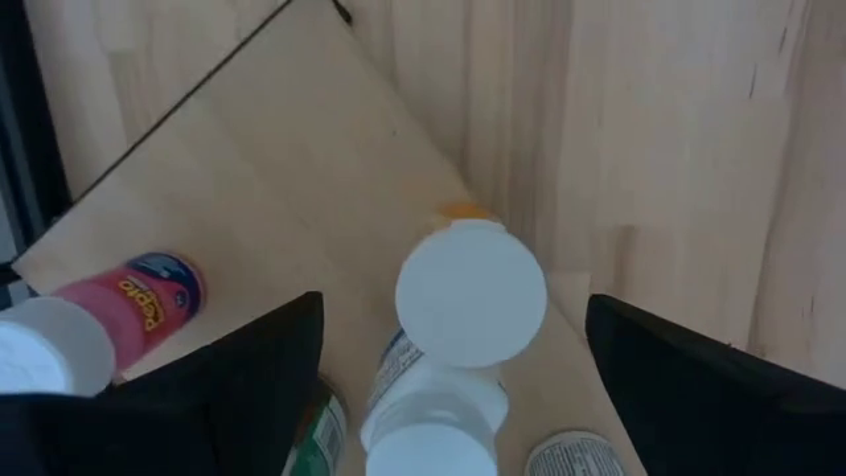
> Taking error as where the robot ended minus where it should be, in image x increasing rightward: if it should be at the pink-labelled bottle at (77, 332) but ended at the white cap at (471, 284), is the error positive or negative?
positive
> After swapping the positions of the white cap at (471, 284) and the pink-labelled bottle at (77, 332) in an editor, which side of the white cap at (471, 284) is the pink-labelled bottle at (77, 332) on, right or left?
right
